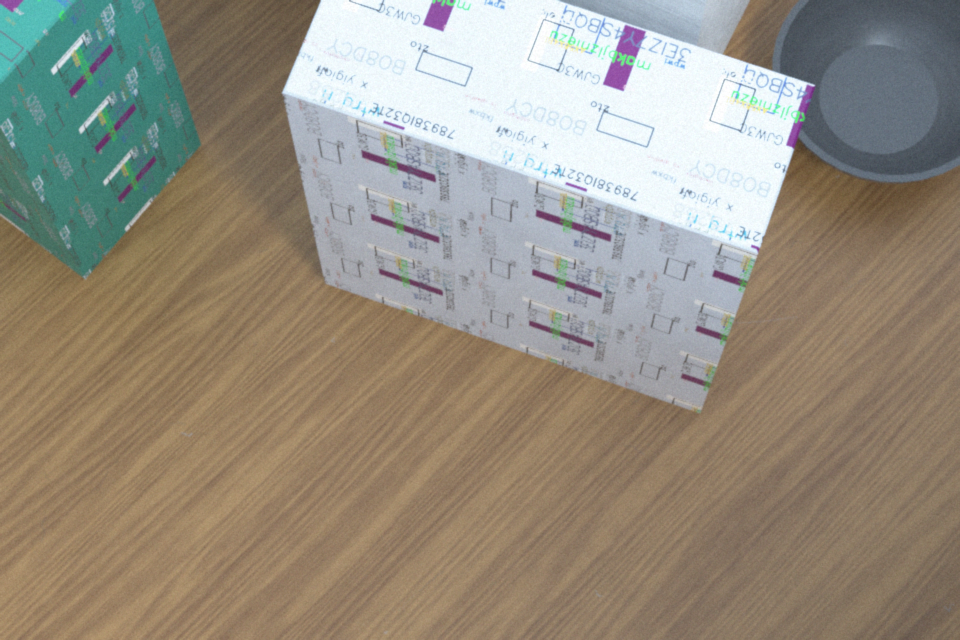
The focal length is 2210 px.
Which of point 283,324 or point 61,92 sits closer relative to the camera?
point 61,92

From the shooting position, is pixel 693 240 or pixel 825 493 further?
pixel 825 493

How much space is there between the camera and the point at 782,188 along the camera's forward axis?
0.908 metres

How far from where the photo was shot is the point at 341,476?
87.3 cm

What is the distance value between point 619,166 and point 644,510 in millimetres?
210

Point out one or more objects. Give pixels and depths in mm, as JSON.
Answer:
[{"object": "bowl", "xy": [877, 84], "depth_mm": 918}]

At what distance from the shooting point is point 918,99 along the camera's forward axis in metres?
0.915

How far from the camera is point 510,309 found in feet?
2.754

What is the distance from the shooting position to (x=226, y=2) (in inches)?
36.77

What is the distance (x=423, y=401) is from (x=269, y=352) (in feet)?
0.215

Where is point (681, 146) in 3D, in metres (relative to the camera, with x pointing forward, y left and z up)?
(0.702, -0.064, 0.055)

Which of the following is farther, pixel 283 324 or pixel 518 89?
pixel 283 324

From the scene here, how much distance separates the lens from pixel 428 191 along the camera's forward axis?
74.7cm

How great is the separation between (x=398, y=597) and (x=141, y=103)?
8.43 inches

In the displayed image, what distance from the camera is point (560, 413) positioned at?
880 mm

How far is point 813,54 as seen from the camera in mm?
916

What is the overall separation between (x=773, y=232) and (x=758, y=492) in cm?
10.9

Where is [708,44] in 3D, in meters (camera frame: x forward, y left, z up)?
(0.852, -0.088, 0.106)
